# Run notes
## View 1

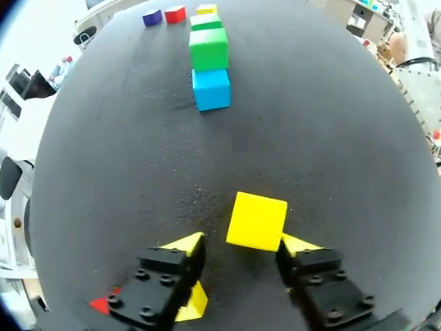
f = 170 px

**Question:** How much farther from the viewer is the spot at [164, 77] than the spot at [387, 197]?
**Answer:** ~7.1 cm.

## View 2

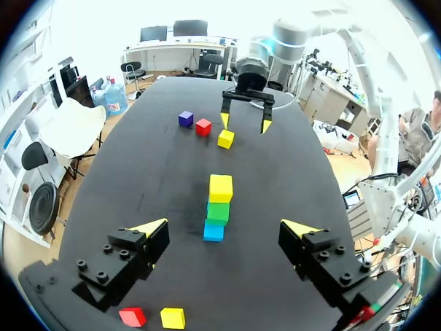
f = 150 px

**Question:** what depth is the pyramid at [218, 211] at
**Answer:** ~21.5 cm.

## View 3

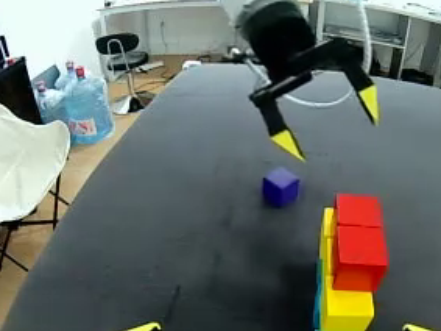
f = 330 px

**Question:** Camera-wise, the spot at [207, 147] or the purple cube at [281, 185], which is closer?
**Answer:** The purple cube at [281, 185].

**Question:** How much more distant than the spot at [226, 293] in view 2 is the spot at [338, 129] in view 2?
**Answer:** ~148.4 cm.

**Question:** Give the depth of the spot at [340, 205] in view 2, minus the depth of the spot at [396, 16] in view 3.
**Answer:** -218.1 cm.

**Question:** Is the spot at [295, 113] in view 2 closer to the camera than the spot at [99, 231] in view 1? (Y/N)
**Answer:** N.

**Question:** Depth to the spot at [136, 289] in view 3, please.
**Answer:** ~30.5 cm.

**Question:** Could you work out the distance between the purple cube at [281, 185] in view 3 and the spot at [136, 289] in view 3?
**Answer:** ~19.7 cm.

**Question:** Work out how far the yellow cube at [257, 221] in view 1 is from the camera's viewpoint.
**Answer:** ~9.3 cm.

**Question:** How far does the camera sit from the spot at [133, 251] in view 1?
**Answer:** ~11.9 cm.

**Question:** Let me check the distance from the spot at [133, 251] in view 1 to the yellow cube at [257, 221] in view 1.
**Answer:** ~10.7 cm.

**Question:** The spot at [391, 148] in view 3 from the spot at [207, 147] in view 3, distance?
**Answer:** ~29.0 cm.

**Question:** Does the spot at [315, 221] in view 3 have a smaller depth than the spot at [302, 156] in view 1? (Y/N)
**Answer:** N.

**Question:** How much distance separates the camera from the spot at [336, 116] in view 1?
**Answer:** ~14.9 cm.

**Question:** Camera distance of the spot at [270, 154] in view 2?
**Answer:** ~38.7 cm.

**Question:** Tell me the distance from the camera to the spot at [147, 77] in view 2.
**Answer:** ~239.9 cm.

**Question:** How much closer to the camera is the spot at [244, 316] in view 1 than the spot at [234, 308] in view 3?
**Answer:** 18.6 cm.

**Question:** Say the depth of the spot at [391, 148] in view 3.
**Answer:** ~47.2 cm.

